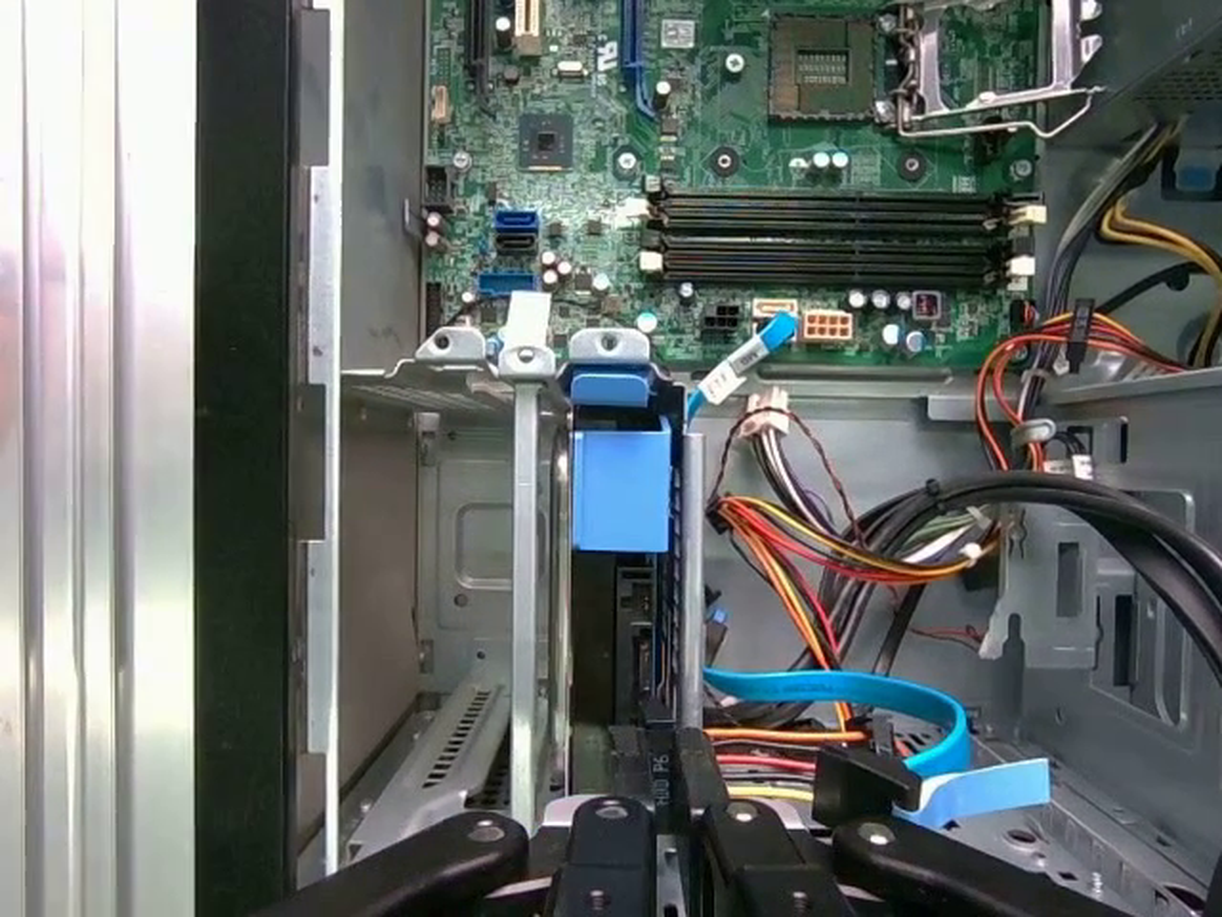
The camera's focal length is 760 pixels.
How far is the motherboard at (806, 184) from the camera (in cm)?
30.3
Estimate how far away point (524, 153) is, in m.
0.301
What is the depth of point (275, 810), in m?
0.149
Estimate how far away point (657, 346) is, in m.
0.303
